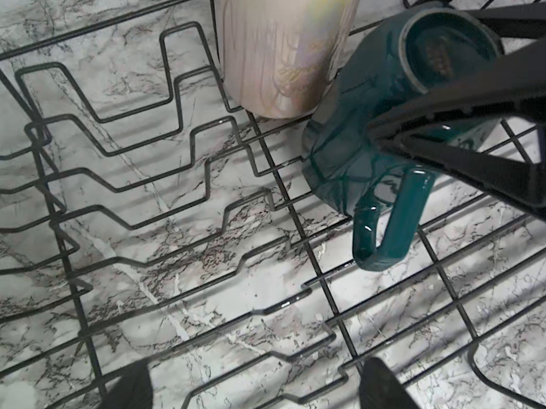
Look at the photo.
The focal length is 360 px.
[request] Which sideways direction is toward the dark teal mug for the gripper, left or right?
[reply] right
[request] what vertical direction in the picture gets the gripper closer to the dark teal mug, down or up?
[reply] up
